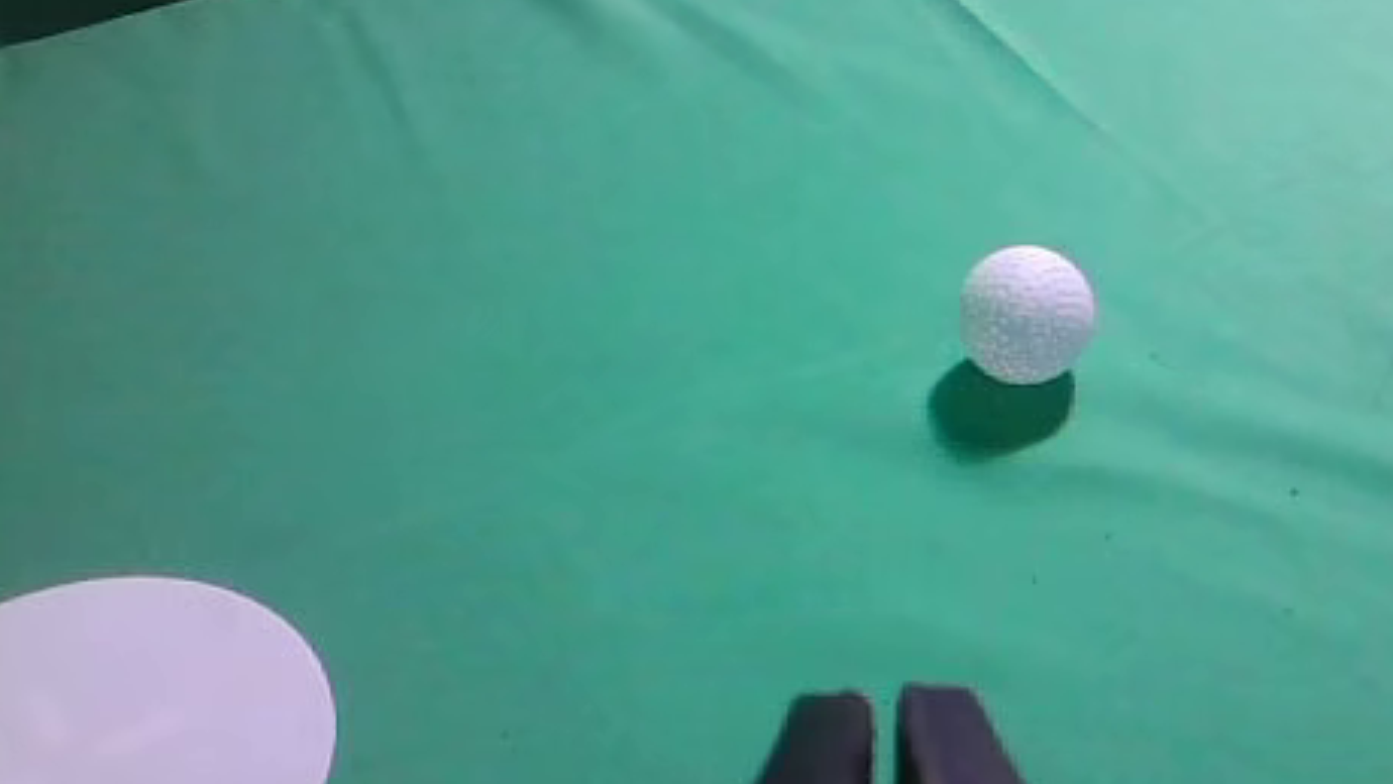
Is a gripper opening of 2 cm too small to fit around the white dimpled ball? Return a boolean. true
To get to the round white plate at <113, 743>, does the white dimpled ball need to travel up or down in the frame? down
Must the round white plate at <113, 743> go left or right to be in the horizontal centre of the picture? right
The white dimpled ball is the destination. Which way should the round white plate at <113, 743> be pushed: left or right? right
